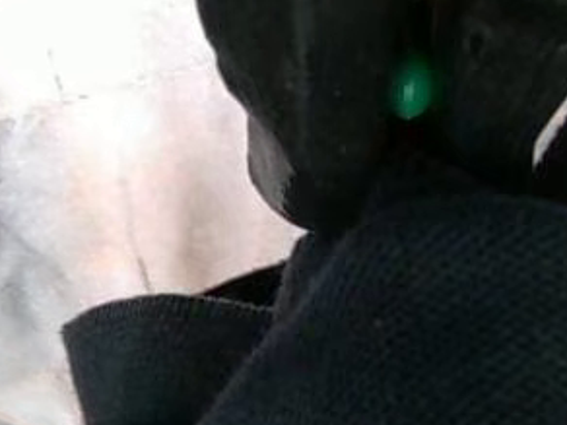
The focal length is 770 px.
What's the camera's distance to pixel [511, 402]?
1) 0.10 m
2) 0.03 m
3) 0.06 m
3)

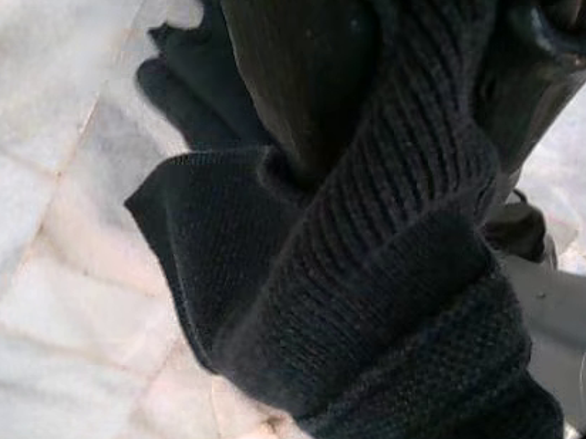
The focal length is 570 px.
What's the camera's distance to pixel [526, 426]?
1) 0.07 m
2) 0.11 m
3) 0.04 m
1)

